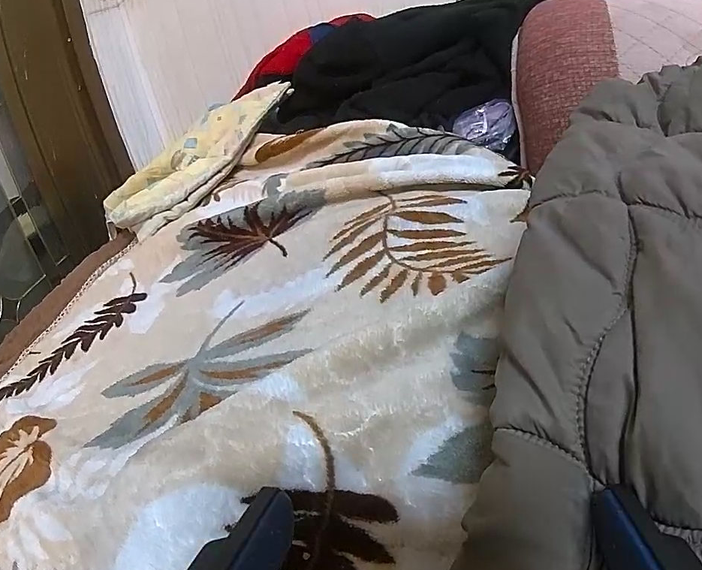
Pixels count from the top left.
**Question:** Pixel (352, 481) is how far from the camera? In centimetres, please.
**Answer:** 17.1 centimetres from the camera.

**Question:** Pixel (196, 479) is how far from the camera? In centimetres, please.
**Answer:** 15.6 centimetres from the camera.

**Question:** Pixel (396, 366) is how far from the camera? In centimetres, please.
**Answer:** 21.3 centimetres from the camera.

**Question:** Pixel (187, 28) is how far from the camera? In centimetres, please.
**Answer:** 82.1 centimetres from the camera.

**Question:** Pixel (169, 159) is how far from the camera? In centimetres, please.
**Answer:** 63.6 centimetres from the camera.

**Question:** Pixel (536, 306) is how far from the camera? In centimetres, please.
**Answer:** 13.1 centimetres from the camera.

